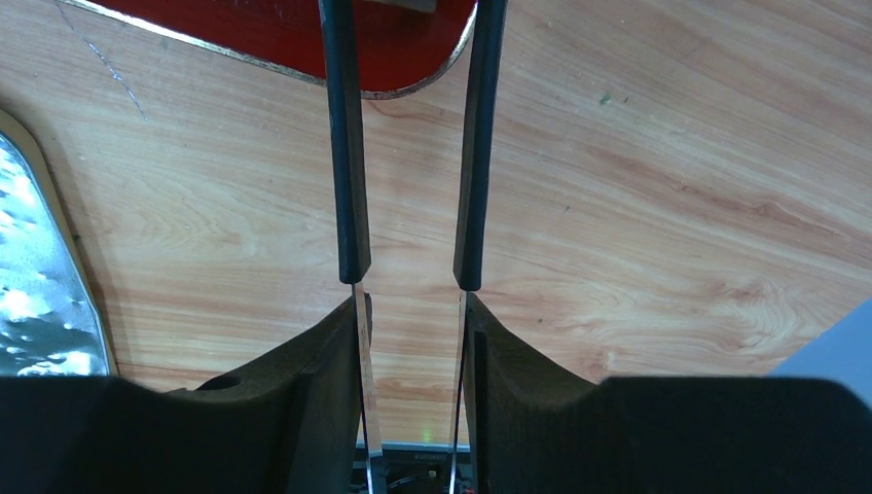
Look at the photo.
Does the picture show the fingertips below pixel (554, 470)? No.
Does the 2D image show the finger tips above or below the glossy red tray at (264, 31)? Below.
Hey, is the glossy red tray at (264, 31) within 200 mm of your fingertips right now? Yes.
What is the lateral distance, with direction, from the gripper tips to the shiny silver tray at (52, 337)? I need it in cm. 18.2 cm left.
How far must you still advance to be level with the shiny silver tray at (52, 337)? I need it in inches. 0.9 in.
